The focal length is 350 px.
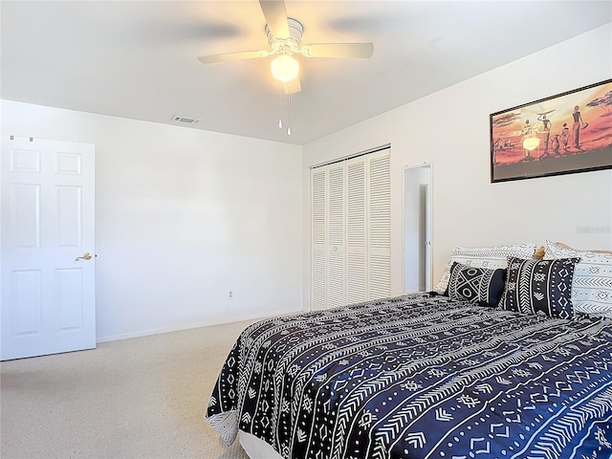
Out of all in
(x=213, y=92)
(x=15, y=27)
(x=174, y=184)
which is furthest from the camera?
(x=174, y=184)

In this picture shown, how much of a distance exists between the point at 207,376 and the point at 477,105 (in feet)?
10.5

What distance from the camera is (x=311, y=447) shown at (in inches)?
49.3

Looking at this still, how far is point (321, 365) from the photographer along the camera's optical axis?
1347 millimetres

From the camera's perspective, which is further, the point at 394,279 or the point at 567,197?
the point at 394,279

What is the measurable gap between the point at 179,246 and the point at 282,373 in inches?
128

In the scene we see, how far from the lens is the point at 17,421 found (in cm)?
220

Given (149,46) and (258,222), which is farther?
(258,222)

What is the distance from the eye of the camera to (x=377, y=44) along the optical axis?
244 centimetres

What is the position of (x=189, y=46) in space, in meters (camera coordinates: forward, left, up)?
(2.44, 0.81, 1.28)

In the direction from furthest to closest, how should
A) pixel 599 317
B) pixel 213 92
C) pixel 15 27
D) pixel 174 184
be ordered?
pixel 174 184 → pixel 213 92 → pixel 15 27 → pixel 599 317

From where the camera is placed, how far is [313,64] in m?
2.69

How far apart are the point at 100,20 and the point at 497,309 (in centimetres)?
305

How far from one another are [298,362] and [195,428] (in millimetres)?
1172

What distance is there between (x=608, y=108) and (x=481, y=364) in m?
2.00

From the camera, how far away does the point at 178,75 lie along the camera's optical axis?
2.89 meters

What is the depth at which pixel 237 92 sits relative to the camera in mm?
3275

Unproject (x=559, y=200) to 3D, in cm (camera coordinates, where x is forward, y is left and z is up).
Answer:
(243, -177, 20)

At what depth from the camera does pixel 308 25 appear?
2180 mm

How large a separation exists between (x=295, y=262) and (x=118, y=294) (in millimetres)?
2382

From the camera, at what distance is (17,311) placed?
3338 millimetres

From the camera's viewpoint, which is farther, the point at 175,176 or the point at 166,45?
the point at 175,176

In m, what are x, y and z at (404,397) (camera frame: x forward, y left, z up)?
(1.05, -0.30, -0.51)
